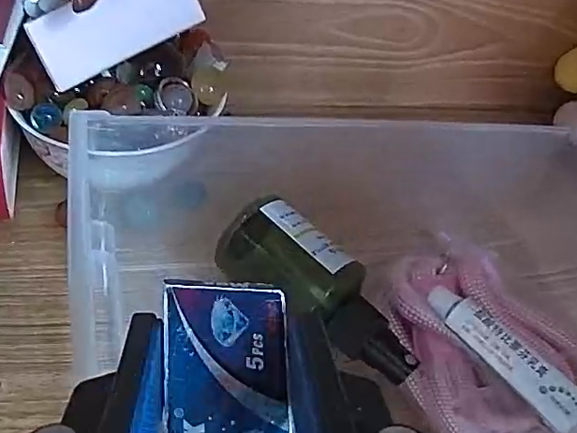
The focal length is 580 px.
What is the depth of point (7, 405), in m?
0.201
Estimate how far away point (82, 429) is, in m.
0.081
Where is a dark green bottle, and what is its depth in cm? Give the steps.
Pixel: (268, 243)
Endpoints: (232, 223), (389, 327)
Apparent span = √((389 − 232)² + (327 − 223)²) = 188 px
Physical span ≈ 7.6 cm
Depth = focal length × physical span / apparent span = 580 × 7.6 / 188 = 23.4 cm
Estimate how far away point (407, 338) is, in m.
0.224
